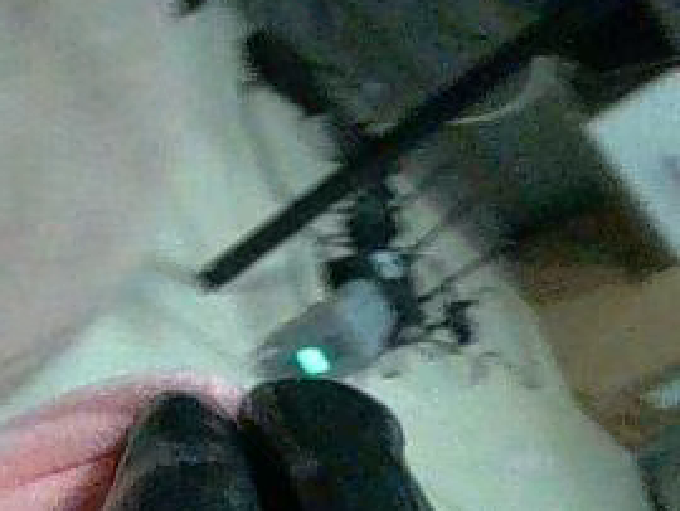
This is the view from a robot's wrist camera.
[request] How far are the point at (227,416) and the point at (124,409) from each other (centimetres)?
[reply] 2.1
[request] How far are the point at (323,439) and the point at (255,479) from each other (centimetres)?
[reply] 0.7
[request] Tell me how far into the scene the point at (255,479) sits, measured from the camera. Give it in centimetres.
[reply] 8.3
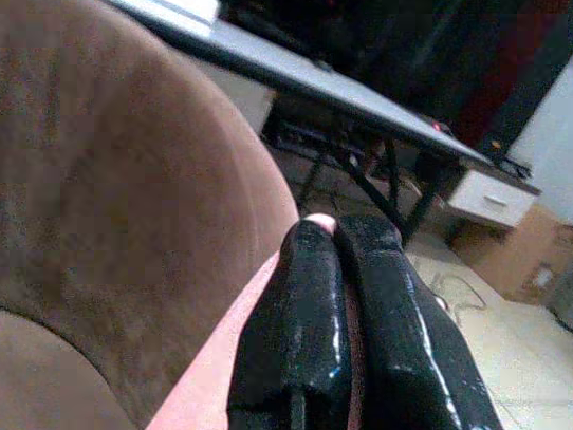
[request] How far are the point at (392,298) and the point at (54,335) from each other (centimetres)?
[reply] 48.9
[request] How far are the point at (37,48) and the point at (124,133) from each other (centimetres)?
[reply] 11.5
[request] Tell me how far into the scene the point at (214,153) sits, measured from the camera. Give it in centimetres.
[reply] 43.1
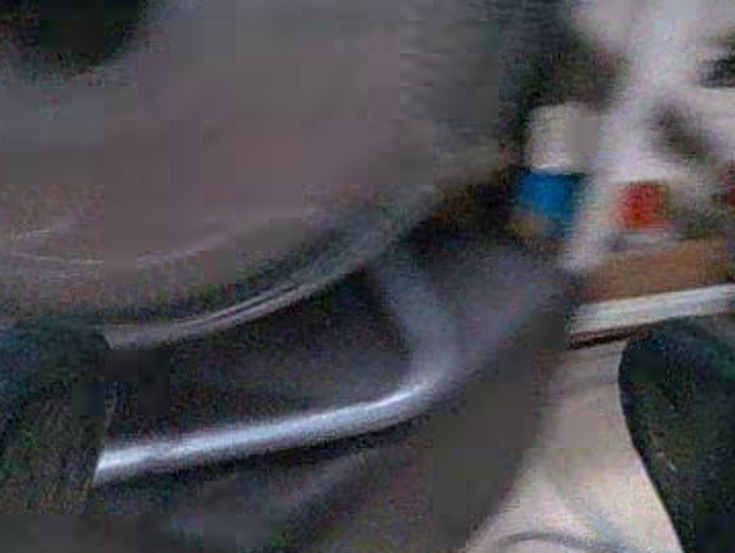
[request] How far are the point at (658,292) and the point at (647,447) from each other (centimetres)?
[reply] 93.6
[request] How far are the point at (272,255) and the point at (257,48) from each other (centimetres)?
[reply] 13.1
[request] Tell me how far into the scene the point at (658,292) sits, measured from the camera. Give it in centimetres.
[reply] 99.6
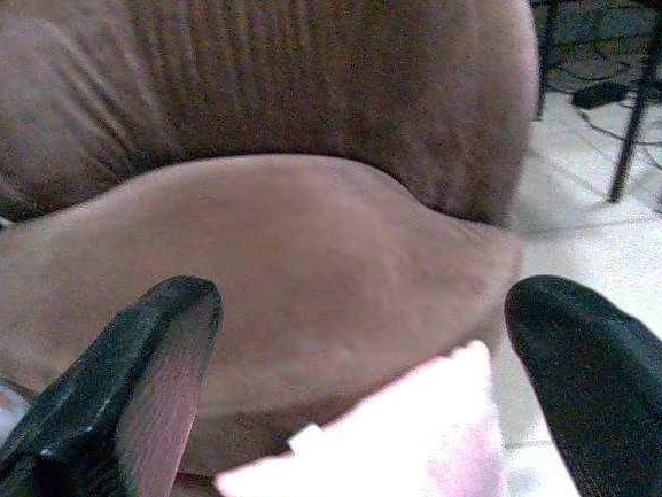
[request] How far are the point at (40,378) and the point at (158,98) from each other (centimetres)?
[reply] 50.2
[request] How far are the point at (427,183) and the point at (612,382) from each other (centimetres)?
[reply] 61.5
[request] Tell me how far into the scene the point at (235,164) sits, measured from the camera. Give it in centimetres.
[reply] 82.7
